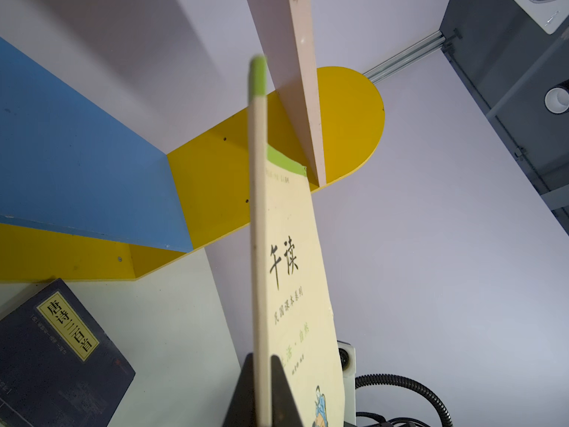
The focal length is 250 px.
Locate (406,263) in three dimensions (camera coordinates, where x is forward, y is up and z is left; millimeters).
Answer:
(758, -138, -347)

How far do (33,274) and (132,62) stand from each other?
40.8cm

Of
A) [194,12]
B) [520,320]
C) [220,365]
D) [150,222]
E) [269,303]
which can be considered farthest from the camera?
[520,320]

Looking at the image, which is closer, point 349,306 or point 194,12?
point 194,12

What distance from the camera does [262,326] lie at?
0.071m

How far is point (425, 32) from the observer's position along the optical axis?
0.792 metres

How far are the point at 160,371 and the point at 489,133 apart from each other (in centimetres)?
99.9

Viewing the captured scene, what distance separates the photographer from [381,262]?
770 millimetres

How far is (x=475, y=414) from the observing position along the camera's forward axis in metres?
0.681

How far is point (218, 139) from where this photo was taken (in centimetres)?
48.5

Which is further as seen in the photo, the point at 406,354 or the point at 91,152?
the point at 406,354

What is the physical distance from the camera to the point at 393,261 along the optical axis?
30.11 inches

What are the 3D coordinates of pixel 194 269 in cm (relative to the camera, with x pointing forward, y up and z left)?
(70.2, -15.5, 26.5)

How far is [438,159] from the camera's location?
78.5 centimetres

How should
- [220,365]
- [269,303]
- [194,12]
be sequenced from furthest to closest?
[220,365] → [194,12] → [269,303]

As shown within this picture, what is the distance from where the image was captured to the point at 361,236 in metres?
0.789

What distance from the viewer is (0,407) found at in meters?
0.222

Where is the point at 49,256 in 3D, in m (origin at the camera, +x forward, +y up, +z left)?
(0.323, -0.058, 0.334)

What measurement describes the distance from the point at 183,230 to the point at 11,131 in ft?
0.853

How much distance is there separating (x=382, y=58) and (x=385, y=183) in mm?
358

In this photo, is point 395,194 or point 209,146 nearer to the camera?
point 209,146

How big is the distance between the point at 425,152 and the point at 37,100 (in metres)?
0.873

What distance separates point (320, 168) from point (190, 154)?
282 millimetres
